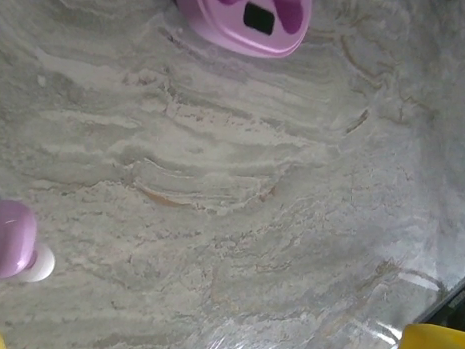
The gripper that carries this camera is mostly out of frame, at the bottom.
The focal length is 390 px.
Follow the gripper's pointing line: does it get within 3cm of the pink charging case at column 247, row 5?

no

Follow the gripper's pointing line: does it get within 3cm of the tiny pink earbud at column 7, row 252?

no

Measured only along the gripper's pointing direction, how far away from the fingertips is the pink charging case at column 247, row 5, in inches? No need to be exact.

Still 3in.

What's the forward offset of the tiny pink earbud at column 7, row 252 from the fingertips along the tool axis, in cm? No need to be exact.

Approx. 2cm.

